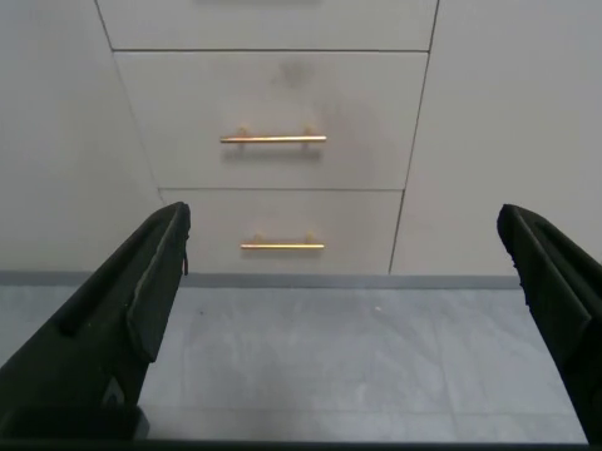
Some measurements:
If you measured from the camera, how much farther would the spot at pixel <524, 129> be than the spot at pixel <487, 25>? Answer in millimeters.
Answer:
99
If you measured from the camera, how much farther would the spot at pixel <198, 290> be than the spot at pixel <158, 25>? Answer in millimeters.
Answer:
354
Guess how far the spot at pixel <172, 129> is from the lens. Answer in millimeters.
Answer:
619
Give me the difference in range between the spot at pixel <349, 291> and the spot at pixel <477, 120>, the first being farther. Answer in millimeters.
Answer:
263
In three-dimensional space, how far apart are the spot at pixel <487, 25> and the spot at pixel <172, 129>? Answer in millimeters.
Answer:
451
